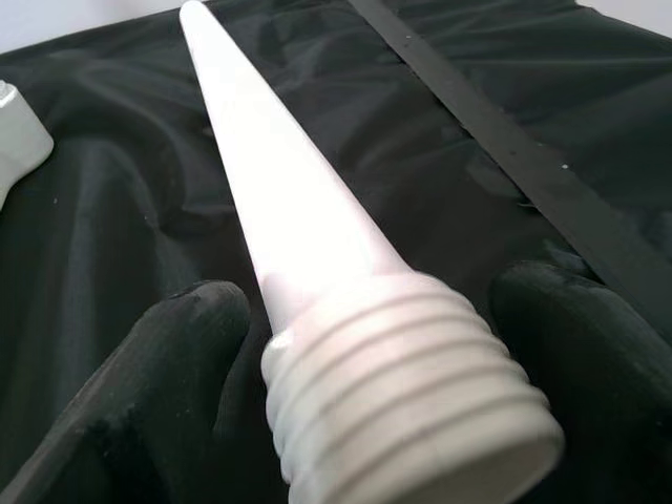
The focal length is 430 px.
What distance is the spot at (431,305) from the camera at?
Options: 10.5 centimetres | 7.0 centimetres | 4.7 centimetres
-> 7.0 centimetres
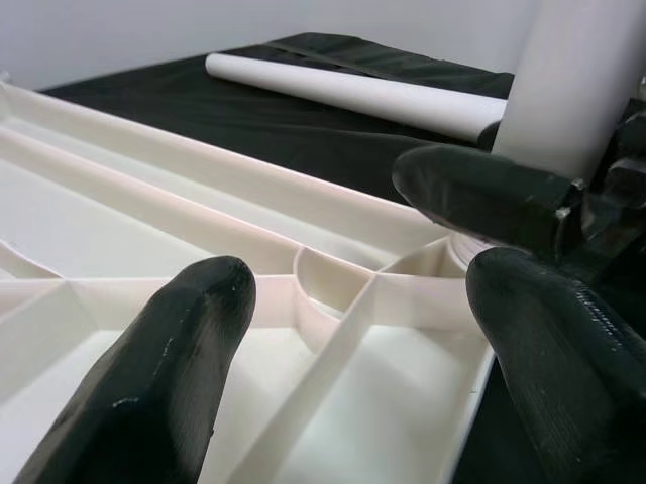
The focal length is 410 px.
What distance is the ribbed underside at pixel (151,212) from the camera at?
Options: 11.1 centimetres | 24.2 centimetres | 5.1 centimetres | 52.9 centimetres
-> 24.2 centimetres
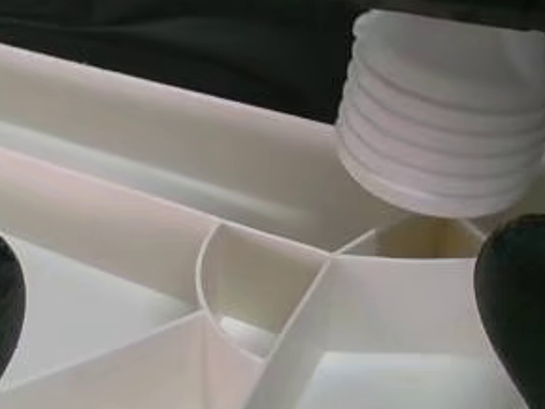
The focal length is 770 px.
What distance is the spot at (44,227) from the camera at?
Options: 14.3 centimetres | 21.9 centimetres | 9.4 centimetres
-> 21.9 centimetres
